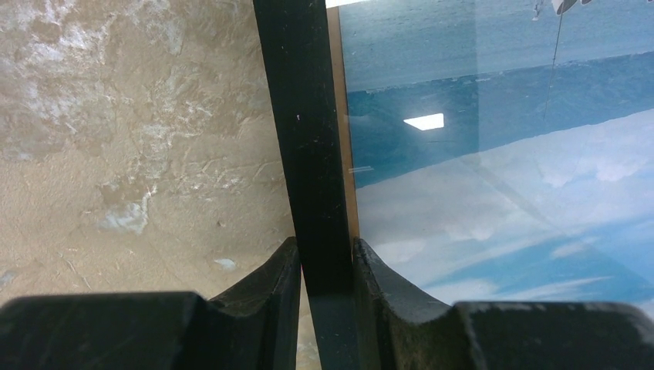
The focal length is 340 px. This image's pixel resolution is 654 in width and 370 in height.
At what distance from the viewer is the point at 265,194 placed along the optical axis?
14.5 centimetres

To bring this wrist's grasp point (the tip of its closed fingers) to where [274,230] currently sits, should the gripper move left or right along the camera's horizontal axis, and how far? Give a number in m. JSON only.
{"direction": "left", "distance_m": 0.025}

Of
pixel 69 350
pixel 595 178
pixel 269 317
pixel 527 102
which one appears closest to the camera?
pixel 69 350

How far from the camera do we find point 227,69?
12.2 centimetres

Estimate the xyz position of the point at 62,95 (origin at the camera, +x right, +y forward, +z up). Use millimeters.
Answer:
(-98, 119, 34)

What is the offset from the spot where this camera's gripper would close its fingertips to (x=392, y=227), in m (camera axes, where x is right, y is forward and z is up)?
(0.030, 0.010, 0.009)

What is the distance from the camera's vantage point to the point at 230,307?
7.3 cm

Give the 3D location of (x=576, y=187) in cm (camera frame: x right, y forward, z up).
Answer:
(11.7, 15.9, 0.1)

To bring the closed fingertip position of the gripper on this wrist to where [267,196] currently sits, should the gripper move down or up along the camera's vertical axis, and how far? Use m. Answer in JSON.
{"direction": "up", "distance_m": 0.023}

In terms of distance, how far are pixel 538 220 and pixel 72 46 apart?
20.9 cm

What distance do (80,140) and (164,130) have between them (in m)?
0.032

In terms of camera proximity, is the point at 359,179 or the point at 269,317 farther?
the point at 359,179

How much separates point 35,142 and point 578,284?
0.271 m

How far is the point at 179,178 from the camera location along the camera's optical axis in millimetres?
138

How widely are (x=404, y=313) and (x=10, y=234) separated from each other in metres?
0.169

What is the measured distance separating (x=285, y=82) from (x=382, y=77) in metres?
0.040

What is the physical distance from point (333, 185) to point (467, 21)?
77 millimetres

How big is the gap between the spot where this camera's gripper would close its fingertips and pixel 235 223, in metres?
0.043

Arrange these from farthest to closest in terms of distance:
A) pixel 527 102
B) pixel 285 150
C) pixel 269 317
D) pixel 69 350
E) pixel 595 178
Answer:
pixel 595 178, pixel 527 102, pixel 285 150, pixel 269 317, pixel 69 350

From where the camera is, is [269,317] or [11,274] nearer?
[269,317]

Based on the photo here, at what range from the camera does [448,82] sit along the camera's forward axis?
0.129m

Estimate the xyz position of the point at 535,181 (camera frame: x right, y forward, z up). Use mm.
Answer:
(94, 155, 4)

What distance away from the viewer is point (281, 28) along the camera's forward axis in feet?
0.329

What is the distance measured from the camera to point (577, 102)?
13.9 centimetres

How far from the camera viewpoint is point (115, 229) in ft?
0.475

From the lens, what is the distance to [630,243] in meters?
0.179

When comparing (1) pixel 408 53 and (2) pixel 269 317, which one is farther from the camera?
(1) pixel 408 53
